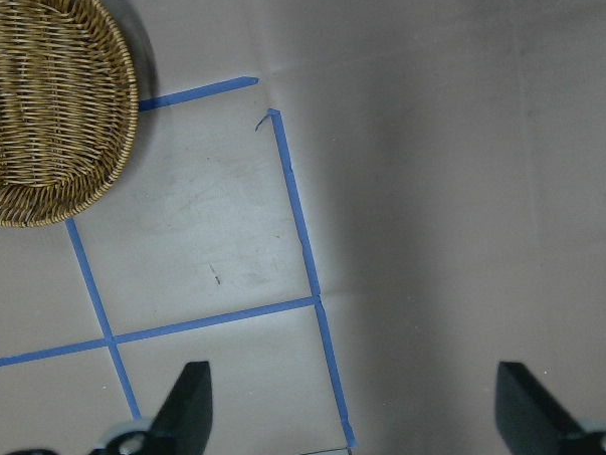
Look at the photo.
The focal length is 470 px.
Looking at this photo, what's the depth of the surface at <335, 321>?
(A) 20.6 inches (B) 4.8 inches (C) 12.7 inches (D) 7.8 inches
A
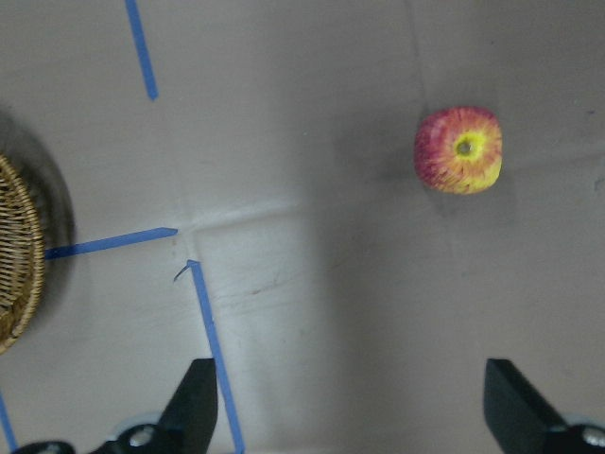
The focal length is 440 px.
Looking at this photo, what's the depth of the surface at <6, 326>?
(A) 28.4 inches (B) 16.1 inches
B
